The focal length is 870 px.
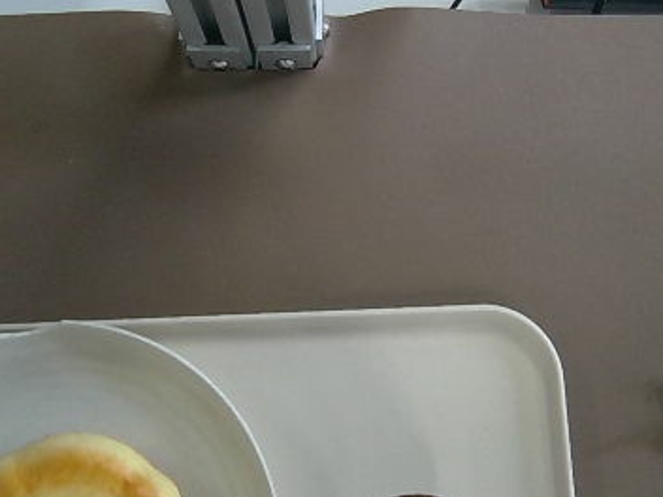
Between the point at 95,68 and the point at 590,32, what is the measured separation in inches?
9.84

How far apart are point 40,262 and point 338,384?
15.3 cm

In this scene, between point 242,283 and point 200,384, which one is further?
point 242,283

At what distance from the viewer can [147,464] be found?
373mm

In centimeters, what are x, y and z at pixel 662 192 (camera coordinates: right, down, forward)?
(15.9, -2.7, 41.4)

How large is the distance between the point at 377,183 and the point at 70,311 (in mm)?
157

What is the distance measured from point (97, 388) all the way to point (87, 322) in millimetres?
32

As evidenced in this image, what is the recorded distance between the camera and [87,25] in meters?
0.443

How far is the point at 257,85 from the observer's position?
0.433 m

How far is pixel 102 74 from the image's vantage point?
1.436ft

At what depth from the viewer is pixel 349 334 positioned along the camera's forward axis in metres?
0.404

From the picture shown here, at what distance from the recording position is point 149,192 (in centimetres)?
42.4

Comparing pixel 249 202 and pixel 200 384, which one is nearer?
pixel 200 384

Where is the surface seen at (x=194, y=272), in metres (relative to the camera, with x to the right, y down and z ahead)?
(-0.065, 0.011, 0.415)

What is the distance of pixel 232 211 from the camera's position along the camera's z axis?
421mm

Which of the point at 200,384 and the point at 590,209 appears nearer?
the point at 200,384

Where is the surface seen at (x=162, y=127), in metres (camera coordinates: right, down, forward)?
(-0.083, -0.060, 0.431)

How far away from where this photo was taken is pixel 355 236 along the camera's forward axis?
1.364ft

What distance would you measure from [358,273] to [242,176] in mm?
75

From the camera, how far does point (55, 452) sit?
36.5cm

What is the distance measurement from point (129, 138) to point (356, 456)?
0.188 metres
